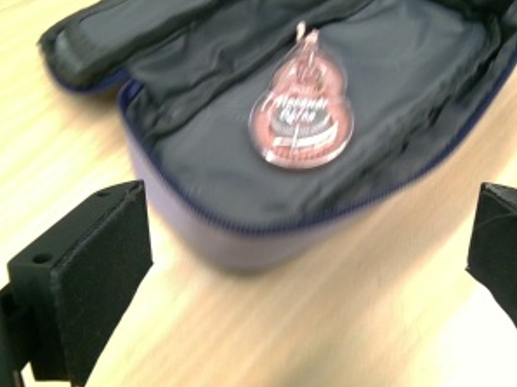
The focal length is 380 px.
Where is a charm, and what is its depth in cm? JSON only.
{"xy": [304, 110], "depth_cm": 19.6}
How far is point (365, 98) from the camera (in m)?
0.21
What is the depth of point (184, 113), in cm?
20.6
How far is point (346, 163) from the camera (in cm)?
18.4
